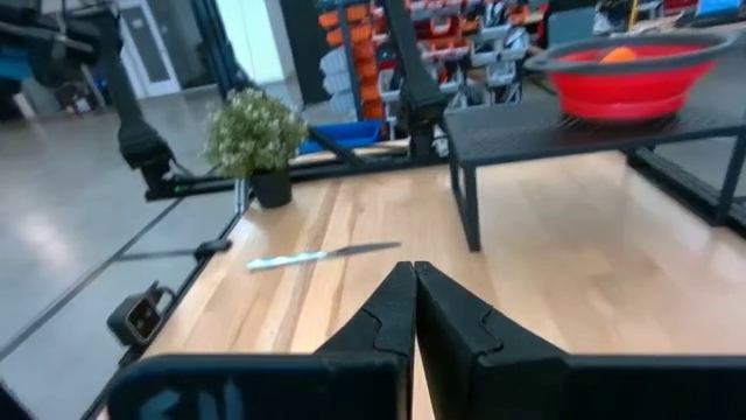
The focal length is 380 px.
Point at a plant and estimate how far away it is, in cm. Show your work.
Position in the image: (258, 132)
Endpoints: (220, 173), (280, 101)
Apparent size = sqrt((280 - 220)^2 + (173 - 101)^2) = 94 px
Physical size: about 16.2 cm
Distance from the camera = focal length * physical size / apparent size = 380 * 16.2 / 94 = 65.5 cm
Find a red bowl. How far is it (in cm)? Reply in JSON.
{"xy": [625, 91], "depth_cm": 42.2}
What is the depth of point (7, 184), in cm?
417.4
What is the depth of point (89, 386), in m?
1.502
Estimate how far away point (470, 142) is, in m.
0.489
